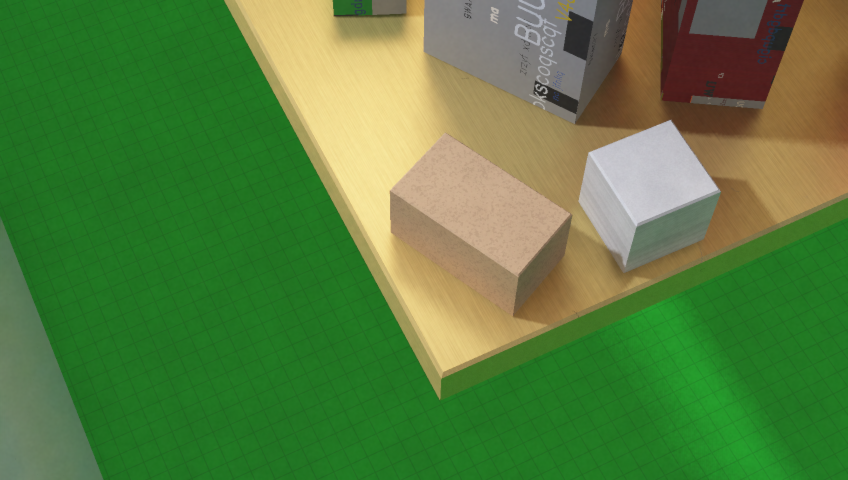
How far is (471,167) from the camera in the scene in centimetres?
66.7

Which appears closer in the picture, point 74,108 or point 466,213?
point 466,213

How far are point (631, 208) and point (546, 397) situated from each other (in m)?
0.91

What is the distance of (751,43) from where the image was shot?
2.268ft

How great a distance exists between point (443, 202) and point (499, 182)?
0.03 meters

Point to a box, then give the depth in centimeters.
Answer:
[479,223], 65.0 centimeters

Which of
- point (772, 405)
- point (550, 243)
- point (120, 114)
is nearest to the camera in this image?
point (550, 243)

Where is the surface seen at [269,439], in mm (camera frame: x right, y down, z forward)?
(-171, 221, 1503)

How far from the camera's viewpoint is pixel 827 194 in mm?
710

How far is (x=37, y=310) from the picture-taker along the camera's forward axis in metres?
1.58

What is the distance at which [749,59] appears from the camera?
0.70m

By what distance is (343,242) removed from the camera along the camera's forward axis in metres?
1.63

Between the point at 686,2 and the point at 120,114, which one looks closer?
the point at 686,2

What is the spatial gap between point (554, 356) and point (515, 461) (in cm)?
13.7

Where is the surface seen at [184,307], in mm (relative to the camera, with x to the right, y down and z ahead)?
(-279, 79, 1586)

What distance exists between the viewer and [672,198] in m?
0.65

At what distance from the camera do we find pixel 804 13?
77.2 centimetres

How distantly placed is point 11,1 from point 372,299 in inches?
26.21
